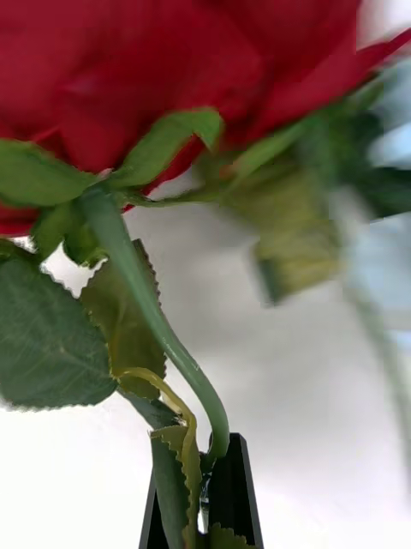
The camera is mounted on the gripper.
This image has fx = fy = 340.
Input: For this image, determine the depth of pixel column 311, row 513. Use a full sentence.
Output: Seen from the camera, pixel column 311, row 513 lies at a depth of 20.7cm.
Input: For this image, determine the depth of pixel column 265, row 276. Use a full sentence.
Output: Seen from the camera, pixel column 265, row 276 lies at a depth of 17.1cm.
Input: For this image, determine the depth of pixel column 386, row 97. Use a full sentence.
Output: Seen from the camera, pixel column 386, row 97 lies at a depth of 14.1cm.
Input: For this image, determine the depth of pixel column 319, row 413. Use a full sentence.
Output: Seen from the camera, pixel column 319, row 413 lies at a depth of 19.2cm.
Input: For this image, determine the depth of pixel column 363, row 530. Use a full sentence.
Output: Seen from the camera, pixel column 363, row 530 lies at a depth of 21.3cm.
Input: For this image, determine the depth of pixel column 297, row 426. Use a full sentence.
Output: Seen from the camera, pixel column 297, row 426 lies at a depth of 19.3cm.
